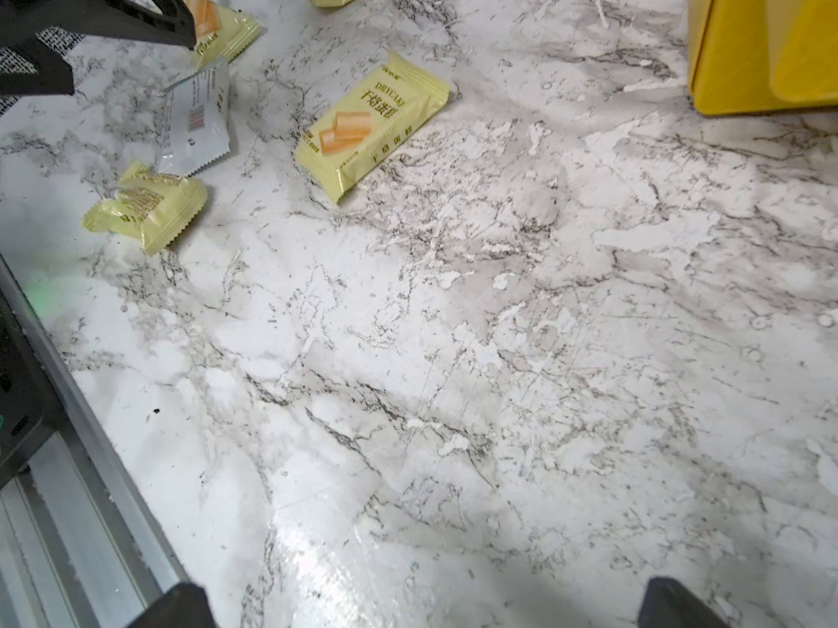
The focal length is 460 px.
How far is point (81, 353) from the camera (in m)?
0.272
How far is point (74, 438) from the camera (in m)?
0.247
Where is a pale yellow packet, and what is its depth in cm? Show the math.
Pixel: (388, 106)
Endpoints: (313, 175), (425, 71)
Size in the image = √((425 - 313)² + (175 - 71)²) = 153 px
Actual size ≈ 8.5 cm
Distance from the camera = focal length · actual size / size in the image = 460 · 8.5 / 153 = 25.6 cm
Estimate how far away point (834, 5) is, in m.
0.096
